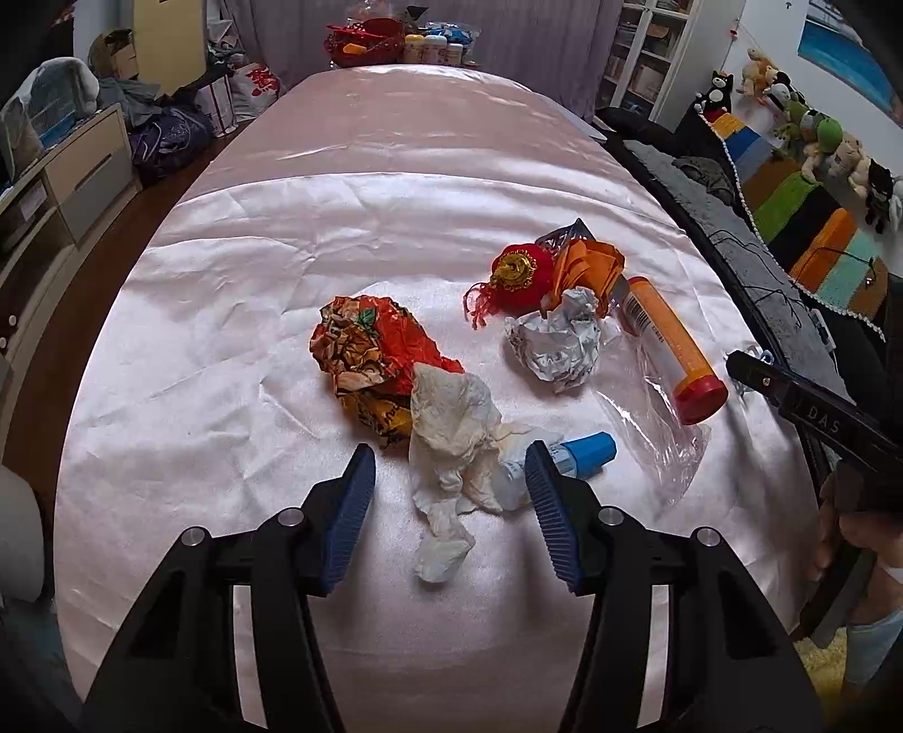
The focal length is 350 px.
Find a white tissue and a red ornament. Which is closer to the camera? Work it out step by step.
White tissue: pixel (559, 347), depth ≈ 15.8 cm
Red ornament: pixel (518, 283), depth ≈ 18.2 cm
Compare the depths: 15.8 < 18.2
Closer to the camera: white tissue
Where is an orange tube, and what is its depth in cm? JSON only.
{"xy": [697, 393], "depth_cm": 13.7}
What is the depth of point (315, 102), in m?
0.41
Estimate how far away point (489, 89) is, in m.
0.54
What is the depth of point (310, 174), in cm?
25.8
